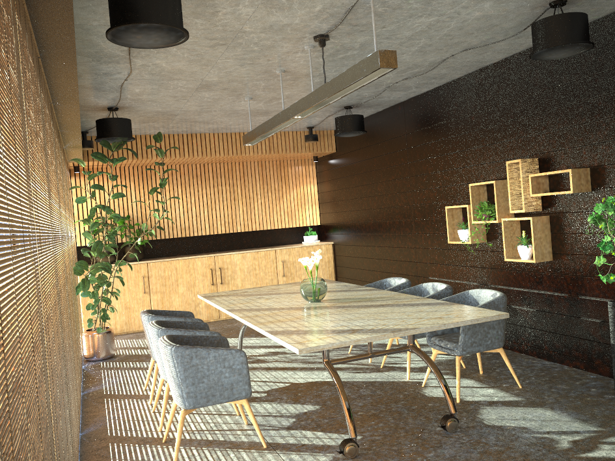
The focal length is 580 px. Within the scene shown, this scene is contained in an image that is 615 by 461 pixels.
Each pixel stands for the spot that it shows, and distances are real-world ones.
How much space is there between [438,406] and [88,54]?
15.0 feet

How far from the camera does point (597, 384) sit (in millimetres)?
5520

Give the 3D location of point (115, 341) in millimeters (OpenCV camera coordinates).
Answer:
(-3256, 1876, 9863)

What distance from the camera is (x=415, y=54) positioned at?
621 cm

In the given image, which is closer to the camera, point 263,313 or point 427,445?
point 427,445

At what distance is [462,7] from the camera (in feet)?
15.9

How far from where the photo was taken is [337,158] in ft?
37.2

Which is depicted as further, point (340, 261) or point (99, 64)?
point (340, 261)

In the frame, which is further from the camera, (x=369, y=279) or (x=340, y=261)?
(x=340, y=261)

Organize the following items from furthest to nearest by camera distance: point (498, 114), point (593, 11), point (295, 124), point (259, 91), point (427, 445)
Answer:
point (295, 124), point (259, 91), point (498, 114), point (593, 11), point (427, 445)

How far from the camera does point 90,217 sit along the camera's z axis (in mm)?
8177

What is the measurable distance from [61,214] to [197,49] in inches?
81.3

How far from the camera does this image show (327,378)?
6.51 metres

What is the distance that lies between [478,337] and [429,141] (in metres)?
3.64

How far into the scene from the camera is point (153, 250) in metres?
11.4

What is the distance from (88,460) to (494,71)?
233 inches

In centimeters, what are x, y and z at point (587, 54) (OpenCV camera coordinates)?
(274, -172, 558)

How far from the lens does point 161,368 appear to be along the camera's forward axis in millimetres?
5422

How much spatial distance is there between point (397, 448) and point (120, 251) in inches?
318

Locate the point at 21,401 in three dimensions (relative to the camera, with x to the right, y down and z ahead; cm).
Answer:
(-82, 49, 166)

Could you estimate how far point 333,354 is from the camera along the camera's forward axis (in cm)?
760

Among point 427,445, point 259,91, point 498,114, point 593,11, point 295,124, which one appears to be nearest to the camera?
point 427,445

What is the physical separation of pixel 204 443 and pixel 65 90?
10.5 feet
